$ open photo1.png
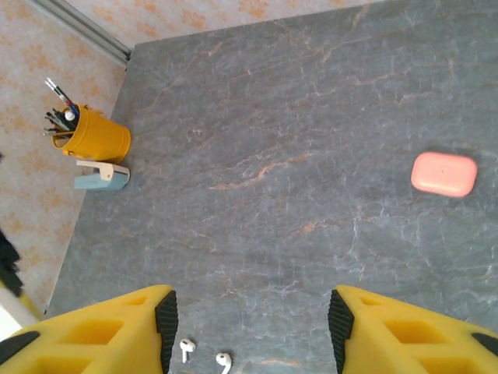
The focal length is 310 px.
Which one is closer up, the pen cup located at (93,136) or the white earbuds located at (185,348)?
the white earbuds
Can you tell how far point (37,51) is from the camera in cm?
about 64.6 cm
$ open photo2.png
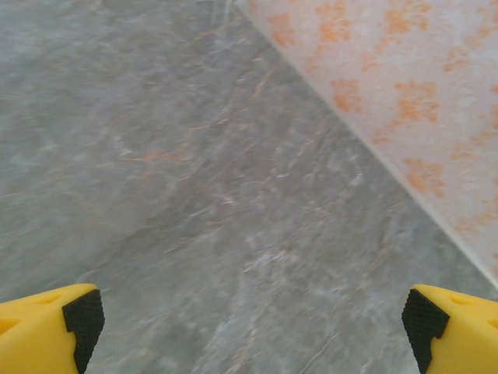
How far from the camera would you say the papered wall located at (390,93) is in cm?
about 35.1 cm
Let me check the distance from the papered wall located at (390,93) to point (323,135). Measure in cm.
about 10.2 cm
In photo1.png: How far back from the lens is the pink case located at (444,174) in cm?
about 32.7 cm
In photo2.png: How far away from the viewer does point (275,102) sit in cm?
about 33.4 cm
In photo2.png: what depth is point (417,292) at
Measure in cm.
about 8.6 cm
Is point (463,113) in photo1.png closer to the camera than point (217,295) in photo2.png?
no
